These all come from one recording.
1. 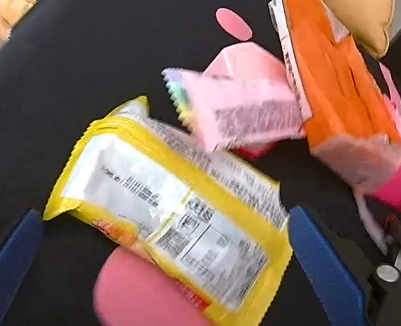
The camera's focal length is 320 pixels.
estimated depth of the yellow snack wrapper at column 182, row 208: 5 inches
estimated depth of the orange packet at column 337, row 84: 7 inches
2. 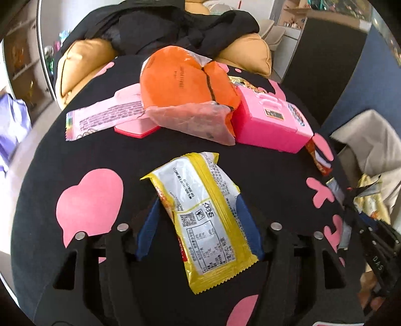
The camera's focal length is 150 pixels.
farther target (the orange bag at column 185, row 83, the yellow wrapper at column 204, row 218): the orange bag
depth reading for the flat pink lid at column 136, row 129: 6 inches
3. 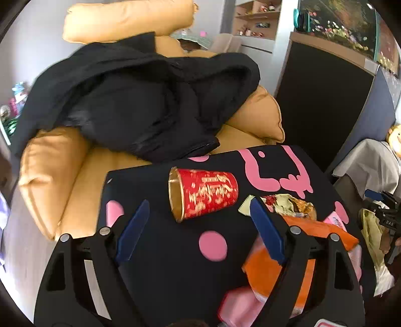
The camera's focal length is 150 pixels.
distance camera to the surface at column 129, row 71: 10 inches
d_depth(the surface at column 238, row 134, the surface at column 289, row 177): 5 inches
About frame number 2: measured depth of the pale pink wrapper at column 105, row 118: 4 inches
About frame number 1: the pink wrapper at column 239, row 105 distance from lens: 5 inches
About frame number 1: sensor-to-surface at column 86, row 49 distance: 7 inches
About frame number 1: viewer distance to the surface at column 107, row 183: 4 inches
